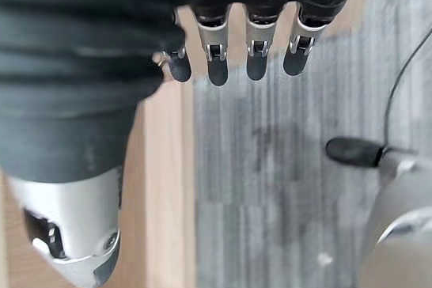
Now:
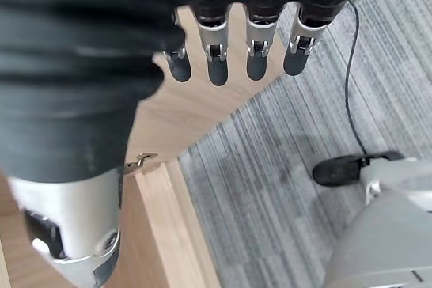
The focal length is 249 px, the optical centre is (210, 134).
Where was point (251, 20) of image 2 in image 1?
on the gripper
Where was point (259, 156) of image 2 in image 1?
[280, 111]
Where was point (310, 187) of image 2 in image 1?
[317, 158]
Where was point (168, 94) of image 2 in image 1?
out of view
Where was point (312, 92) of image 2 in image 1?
[364, 66]
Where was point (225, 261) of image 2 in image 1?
[207, 196]
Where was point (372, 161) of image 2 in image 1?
[392, 153]
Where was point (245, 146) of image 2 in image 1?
[270, 97]
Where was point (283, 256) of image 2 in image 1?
[265, 210]
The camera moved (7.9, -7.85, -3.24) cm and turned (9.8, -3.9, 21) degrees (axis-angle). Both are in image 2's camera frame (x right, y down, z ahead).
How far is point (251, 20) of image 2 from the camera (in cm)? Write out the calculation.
In image 1: it moves with the camera, so can't triangulate
Estimated depth ≈ 13.7 cm
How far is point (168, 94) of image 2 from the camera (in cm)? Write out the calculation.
In image 1: out of view, so can't triangulate
Estimated depth ≈ 42.6 cm
